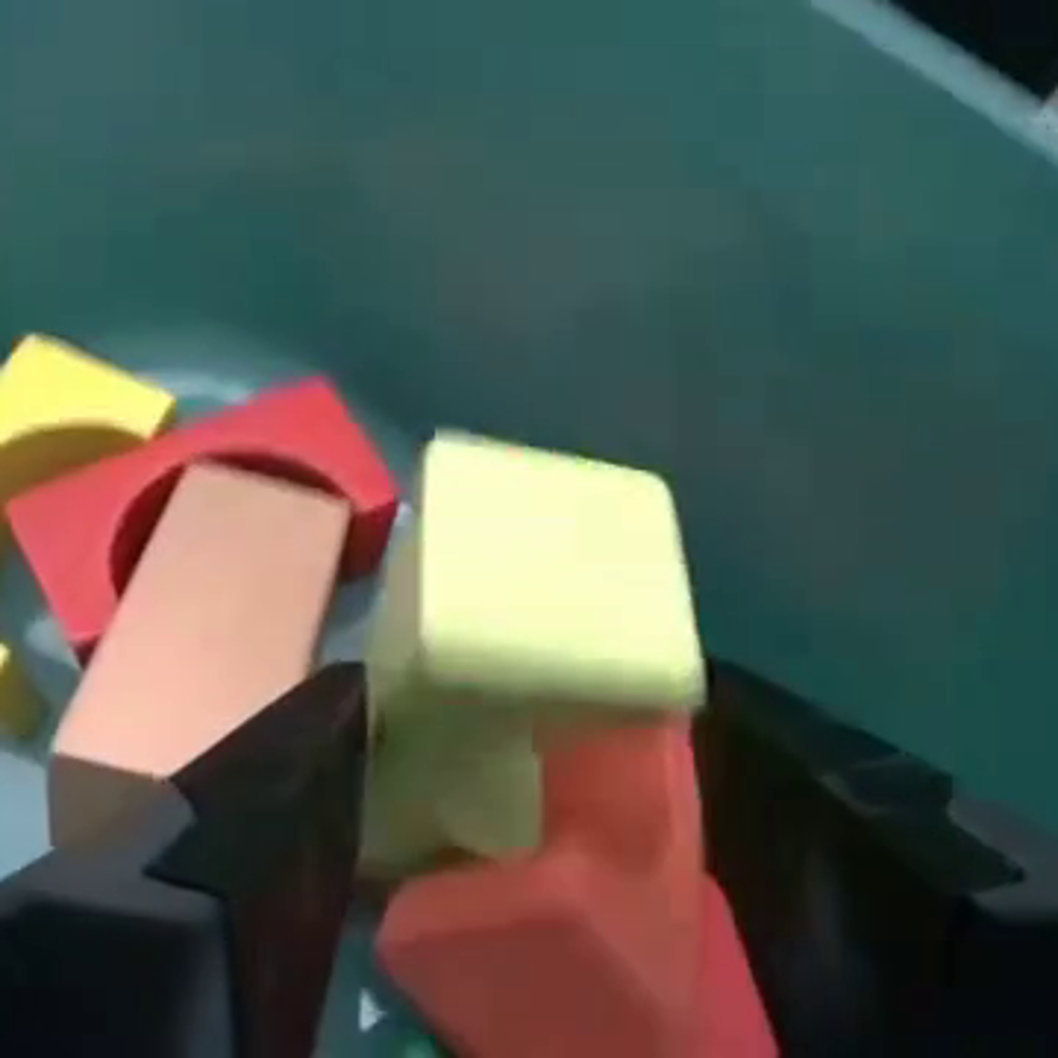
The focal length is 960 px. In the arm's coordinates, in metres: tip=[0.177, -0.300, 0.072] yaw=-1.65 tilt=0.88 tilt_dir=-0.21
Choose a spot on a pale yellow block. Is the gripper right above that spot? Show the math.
Pale yellow block: at (521, 601)
Going straight down, the gripper lands at: (535, 694)
Error right in the image ≈ -0.004 m
Error up in the image ≈ 0.006 m
Image right, in the arm's axes = (cos(yaw), sin(yaw)) = (cos(-1.65), sin(-1.65)) = (-0.079, -0.997)
Image up, in the arm's axes = (-sin(yaw), cos(yaw)) = (0.997, -0.079)
Move = error right × image right + error up × image up = -0.004 × (-0.079, -0.997) + 0.006 × (0.997, -0.079) = (0.006, 0.004) m
New position = tip + move = (0.177, -0.300) + (0.006, 0.004) = (0.183, -0.296) m
Length of the move = √(0.006² + 0.004²) = 0.007 m
Lined up (within 0.02 m)? 0.007 < 0.02, so yes
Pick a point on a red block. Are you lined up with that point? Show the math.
Red block: at (598, 880)
Going straight down, the gripper lands at: (535, 694)
Error right in the image ≈ 0.008 m
Error up in the image ≈ -0.018 m
Image right, in the arm's axes = (cos(yaw), sin(yaw)) = (cos(-1.65), sin(-1.65)) = (-0.079, -0.997)
Image up, in the arm's axes = (-sin(yaw), cos(yaw)) = (0.997, -0.079)
Move = error right × image right + error up × image up = 0.008 × (-0.079, -0.997) + (-0.018) × (0.997, -0.079) = (-0.019, -0.007) m
New position = tip + move = (0.177, -0.300) + (-0.019, -0.007) = (0.158, -0.307) m
Length of the move = √((-0.019)² + (-0.007)²) = 0.02025 m
Lined up (within 0.02 m)? 0.02025 ≥ 0.02, so no
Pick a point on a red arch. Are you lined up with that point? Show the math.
Red arch: at (277, 468)
Going straight down, the gripper lands at: (535, 694)
Error right in the image ≈ -0.033 m
Error up in the image ≈ 0.054 m
Image right, in the arm's axes = (cos(yaw), sin(yaw)) = (cos(-1.65), sin(-1.65)) = (-0.079, -0.997)
Image up, in the arm's axes = (-sin(yaw), cos(yaw)) = (0.997, -0.079)
Move = error right × image right + error up × image up = -0.033 × (-0.079, -0.997) + 0.054 × (0.997, -0.079) = (0.056, 0.029) m
New position = tip + move = (0.177, -0.300) + (0.056, 0.029) = (0.233, -0.271) m
Length of the move = √(0.056² + 0.029²) = 0.063 m
Lined up (within 0.02 m)? 0.063 ≥ 0.02, so no
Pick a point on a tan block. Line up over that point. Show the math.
Tan block: at (186, 636)
Going straight down, the gripper lands at: (535, 694)
Error right in the image ≈ -0.043 m
Error up in the image ≈ 0.017 m
Image right, in the arm's axes = (cos(yaw), sin(yaw)) = (cos(-1.65), sin(-1.65)) = (-0.079, -0.997)
Image up, in the arm's axes = (-sin(yaw), cos(yaw)) = (0.997, -0.079)
Move = error right × image right + error up × image up = -0.043 × (-0.079, -0.997) + 0.017 × (0.997, -0.079) = (0.020, 0.042) m
New position = tip + move = (0.177, -0.300) + (0.020, 0.042) = (0.197, -0.258) m
Length of the move = √(0.020² + 0.042²) = 0.047 m
Lined up to begin with (within 0.02 m)? 0.047 ≥ 0.02, so no
